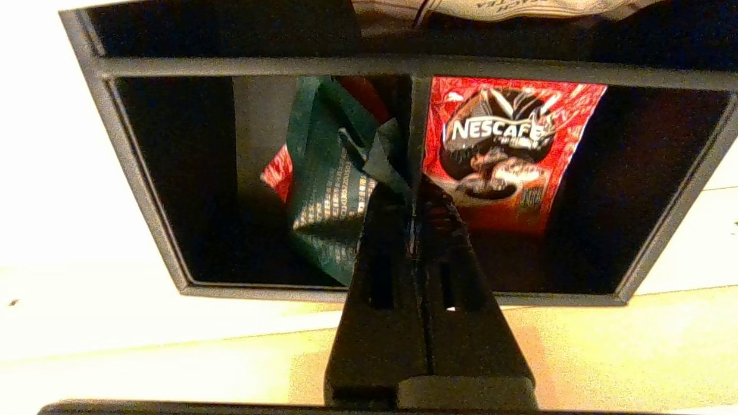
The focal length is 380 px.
**Question:** The surface at (x=285, y=308) — depth, in cm? Return JSON.
**Answer:** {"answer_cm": 22.5}

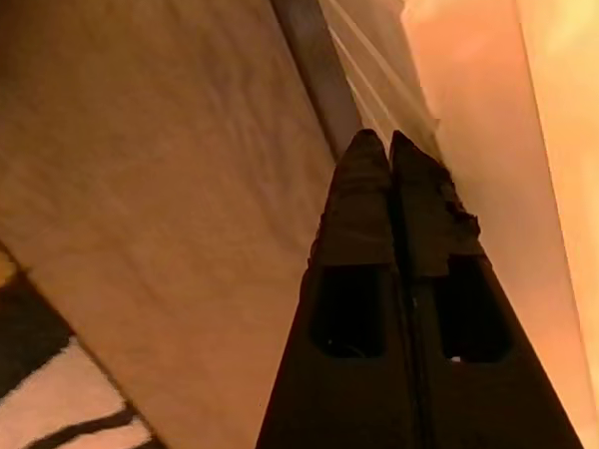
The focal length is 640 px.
**Question:** The surface at (x=52, y=105) — depth, in cm? Return JSON.
**Answer:** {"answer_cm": 51.8}

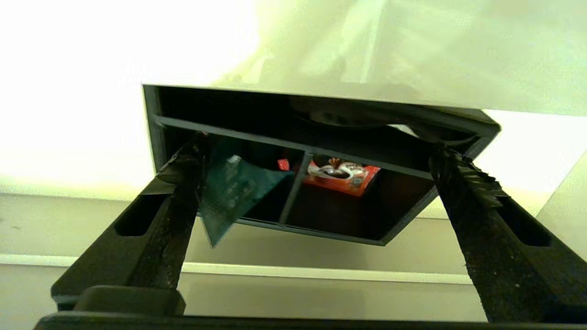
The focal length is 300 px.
**Question:** The surface at (x=457, y=187) — depth, in cm? Return JSON.
**Answer:** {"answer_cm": 11.0}

